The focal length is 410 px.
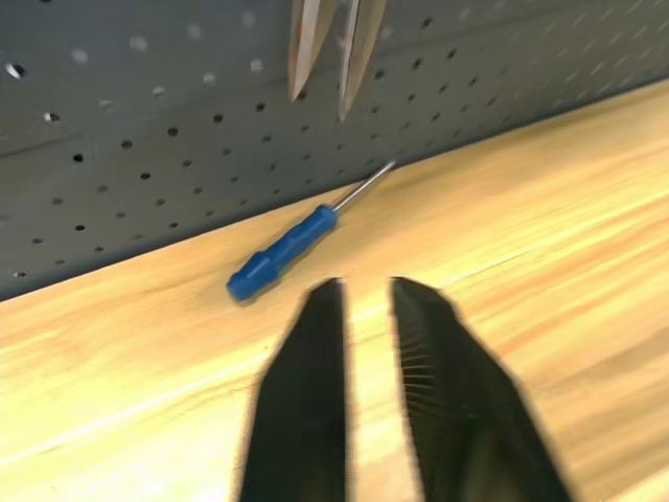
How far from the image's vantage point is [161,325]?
0.798 ft

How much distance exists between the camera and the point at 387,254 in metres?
0.267

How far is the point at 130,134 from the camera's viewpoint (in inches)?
8.58

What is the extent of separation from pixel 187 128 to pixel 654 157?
1.114ft

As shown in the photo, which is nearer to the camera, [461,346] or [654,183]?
[461,346]

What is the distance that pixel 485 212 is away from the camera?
11.19 inches

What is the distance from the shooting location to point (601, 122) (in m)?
0.332

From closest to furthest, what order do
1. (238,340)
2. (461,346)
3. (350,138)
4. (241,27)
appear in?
(461,346), (241,27), (238,340), (350,138)

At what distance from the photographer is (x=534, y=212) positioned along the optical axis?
284 millimetres

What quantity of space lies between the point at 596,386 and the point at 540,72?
23.9 centimetres

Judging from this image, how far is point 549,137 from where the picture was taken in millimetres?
322

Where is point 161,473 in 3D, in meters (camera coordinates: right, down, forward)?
(-0.086, 0.110, 0.202)

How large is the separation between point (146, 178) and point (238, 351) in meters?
0.118

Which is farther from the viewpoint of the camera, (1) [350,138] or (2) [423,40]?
(1) [350,138]

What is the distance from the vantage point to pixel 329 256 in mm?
266

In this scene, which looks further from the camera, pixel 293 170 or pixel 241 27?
pixel 293 170

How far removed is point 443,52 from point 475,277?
14.6 centimetres

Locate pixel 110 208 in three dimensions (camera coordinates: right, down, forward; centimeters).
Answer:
(-13.9, -2.7, 25.4)

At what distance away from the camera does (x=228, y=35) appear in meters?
0.196

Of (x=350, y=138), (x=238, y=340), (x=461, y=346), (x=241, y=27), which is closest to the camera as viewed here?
(x=461, y=346)

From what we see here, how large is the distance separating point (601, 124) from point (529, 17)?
0.392 feet

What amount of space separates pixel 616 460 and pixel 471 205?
167 mm

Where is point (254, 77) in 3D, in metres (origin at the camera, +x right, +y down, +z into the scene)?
(-0.043, -0.094, 0.221)
